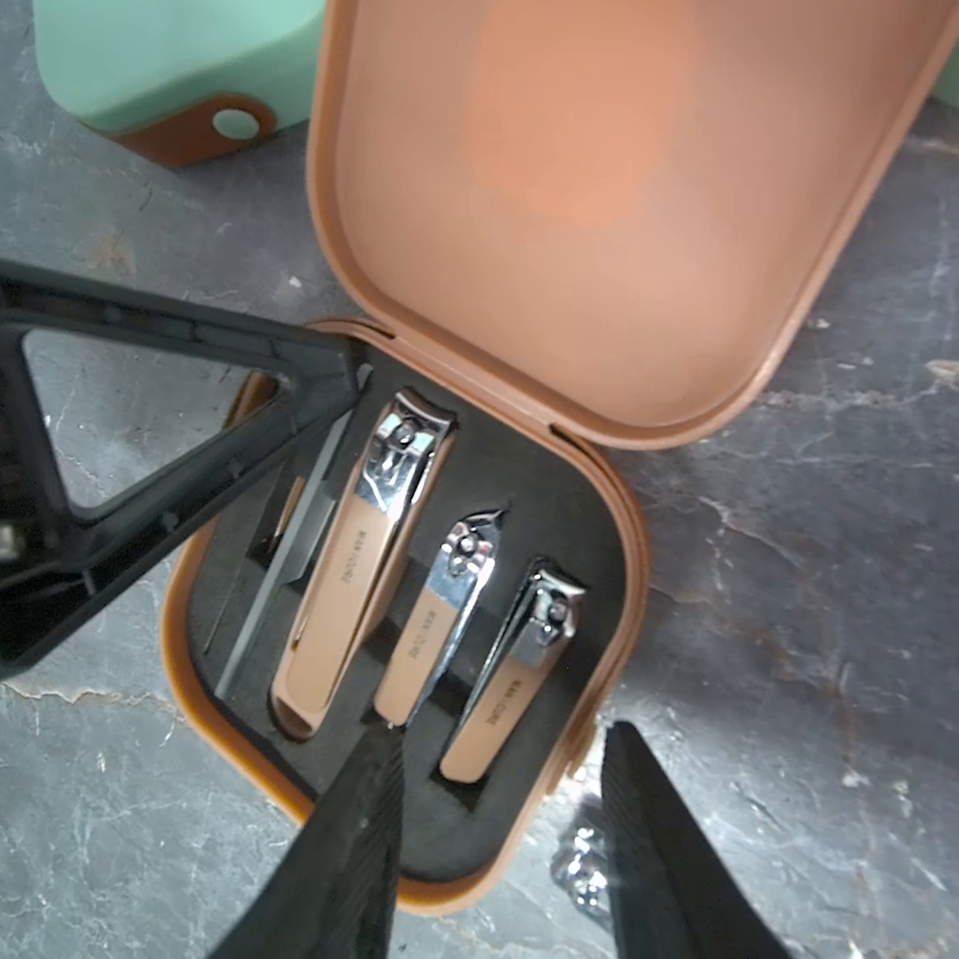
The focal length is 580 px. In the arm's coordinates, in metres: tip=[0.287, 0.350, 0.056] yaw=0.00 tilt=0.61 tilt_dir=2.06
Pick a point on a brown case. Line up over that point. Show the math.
Brown case: at (594, 478)
Where the gripper would land: (556, 702)
Error right in the picture ≈ 0.010 m
Error up in the picture ≈ 0.045 m
Picture right, in the arm's axes = (cos(yaw), sin(yaw)) = (cos(0.00), sin(0.00)) = (1.000, 0.000)
Picture up, in the arm's axes = (-sin(yaw), cos(yaw)) = (0.000, 1.000)
Move = error right × picture right + error up × picture up = 0.010 × (1.000, 0.000) + 0.045 × (0.000, 1.000) = (0.010, 0.045) m
New position = tip + move = (0.287, 0.350) + (0.010, 0.045) = (0.297, 0.395) m
Distance to move = √(0.010² + 0.045²) = 0.046 m
Lined up already (within 0.02 m)? 0.046 ≥ 0.02, so no
